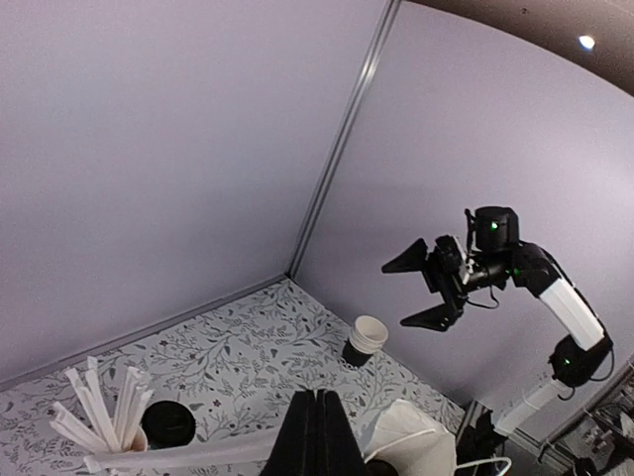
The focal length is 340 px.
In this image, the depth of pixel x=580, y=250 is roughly 0.637 metres.
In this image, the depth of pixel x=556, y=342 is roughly 0.698 metres.
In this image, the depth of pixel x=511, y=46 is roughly 0.644 metres.
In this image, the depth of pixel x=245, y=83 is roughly 0.611 metres.
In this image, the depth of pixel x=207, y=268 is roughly 0.820 metres.
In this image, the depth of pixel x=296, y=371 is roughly 0.782 metres.
